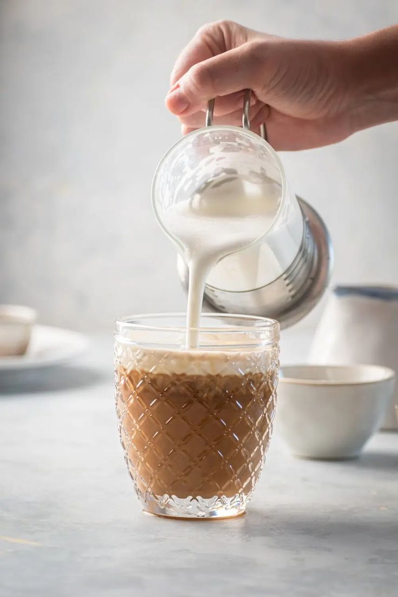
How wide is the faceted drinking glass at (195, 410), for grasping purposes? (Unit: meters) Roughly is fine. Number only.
0.08

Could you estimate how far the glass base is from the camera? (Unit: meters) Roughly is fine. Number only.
0.63

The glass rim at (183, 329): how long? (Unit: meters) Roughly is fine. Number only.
0.08

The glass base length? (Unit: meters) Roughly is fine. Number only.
0.05

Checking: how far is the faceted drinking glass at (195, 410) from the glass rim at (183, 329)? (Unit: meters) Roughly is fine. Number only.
0.04

